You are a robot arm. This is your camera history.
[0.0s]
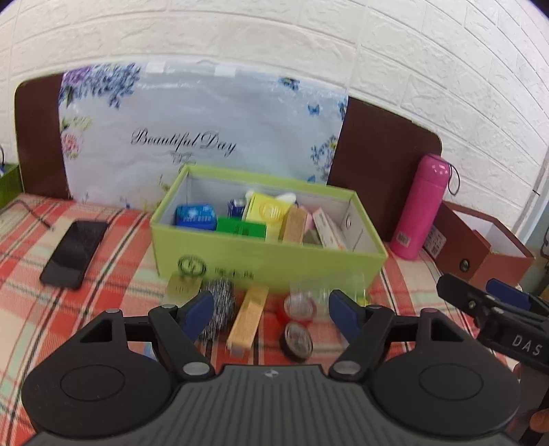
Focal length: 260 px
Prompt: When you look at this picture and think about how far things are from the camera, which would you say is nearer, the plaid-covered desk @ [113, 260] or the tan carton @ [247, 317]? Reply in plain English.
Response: The tan carton, by the look of it.

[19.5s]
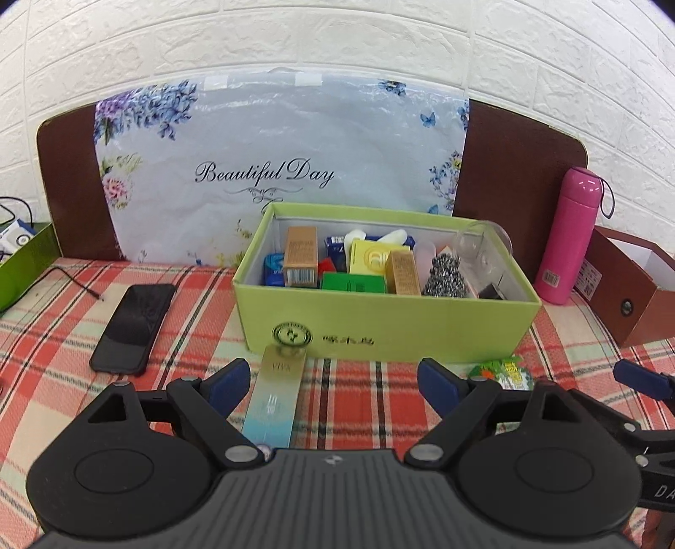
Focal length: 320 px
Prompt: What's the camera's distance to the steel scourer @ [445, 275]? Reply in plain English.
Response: Looks like 11.0 inches.

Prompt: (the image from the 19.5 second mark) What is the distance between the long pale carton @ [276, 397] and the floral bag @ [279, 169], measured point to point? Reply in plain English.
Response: It's about 9.9 inches.

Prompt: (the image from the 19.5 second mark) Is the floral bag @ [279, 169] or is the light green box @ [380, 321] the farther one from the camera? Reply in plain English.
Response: The floral bag is farther.

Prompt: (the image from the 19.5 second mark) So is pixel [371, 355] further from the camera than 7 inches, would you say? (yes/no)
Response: Yes

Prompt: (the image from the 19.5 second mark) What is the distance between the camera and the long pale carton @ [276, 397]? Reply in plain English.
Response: Somewhere near 9.3 inches.

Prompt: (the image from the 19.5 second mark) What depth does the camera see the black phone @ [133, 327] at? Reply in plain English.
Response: Somewhere near 11.6 inches.

